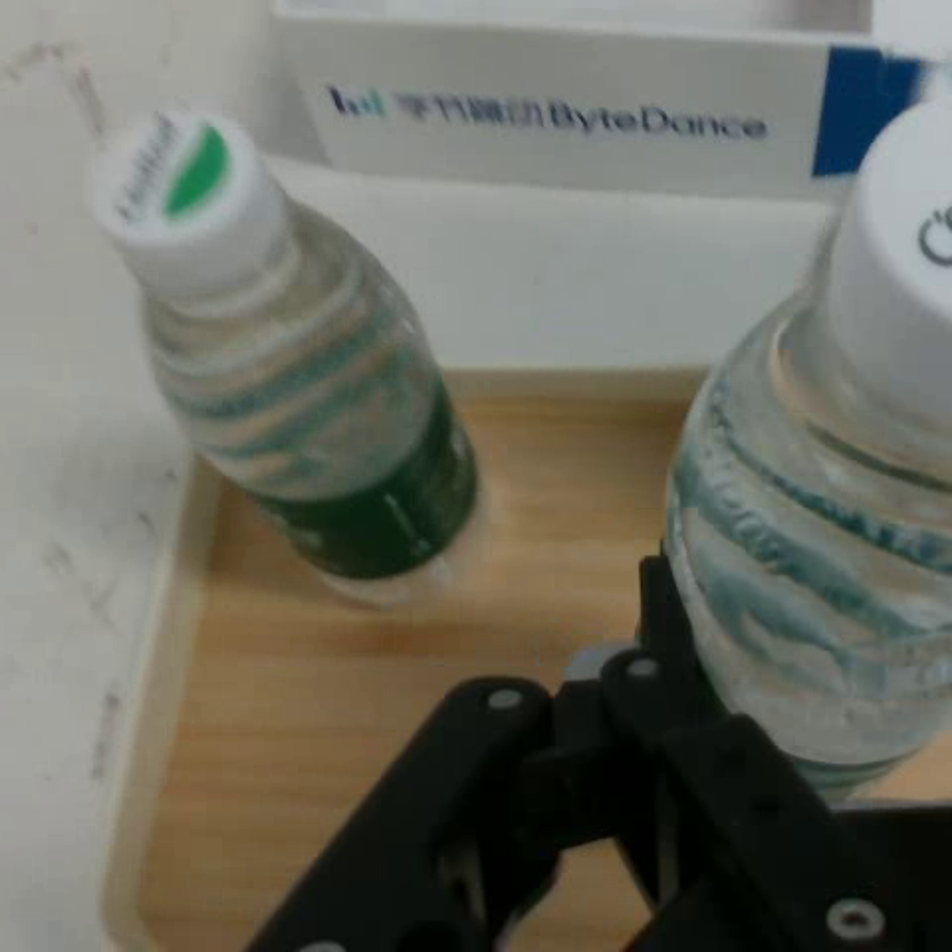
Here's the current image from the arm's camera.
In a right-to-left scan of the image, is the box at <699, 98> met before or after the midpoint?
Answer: before
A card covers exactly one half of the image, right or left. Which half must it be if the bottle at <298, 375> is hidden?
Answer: left
